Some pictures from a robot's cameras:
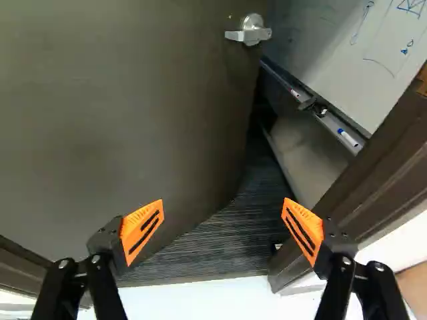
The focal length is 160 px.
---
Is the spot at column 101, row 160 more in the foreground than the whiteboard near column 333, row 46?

yes

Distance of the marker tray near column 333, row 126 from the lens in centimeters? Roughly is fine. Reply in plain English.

75 cm, roughly.

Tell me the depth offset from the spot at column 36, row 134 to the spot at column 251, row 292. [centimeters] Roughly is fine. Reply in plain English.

Depth difference is 48 cm.

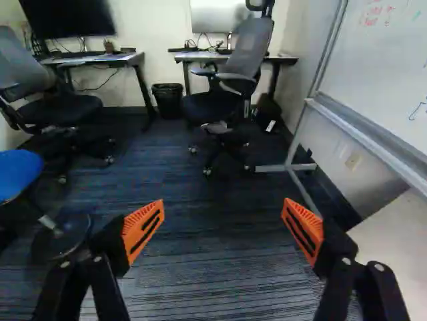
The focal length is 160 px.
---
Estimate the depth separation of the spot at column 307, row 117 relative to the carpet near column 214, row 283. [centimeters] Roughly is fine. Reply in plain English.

Close to 24 cm.

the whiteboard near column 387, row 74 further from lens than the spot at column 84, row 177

no

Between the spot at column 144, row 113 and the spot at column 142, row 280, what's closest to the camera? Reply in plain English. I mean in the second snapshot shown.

That's the spot at column 142, row 280.

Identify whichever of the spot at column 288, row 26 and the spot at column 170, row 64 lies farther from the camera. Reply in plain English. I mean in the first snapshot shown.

That's the spot at column 288, row 26.

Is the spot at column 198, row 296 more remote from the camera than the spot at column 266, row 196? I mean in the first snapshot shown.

no

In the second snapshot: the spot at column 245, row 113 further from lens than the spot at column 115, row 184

no

